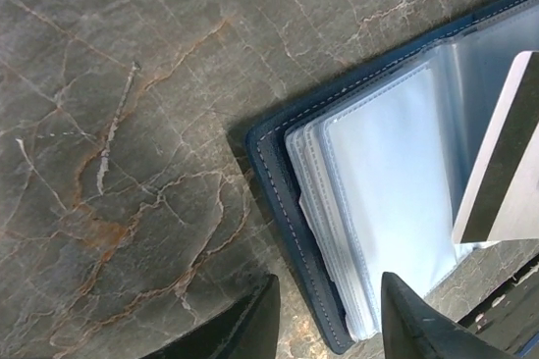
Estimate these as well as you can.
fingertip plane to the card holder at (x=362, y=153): 2.5 centimeters
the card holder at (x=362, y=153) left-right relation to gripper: Right
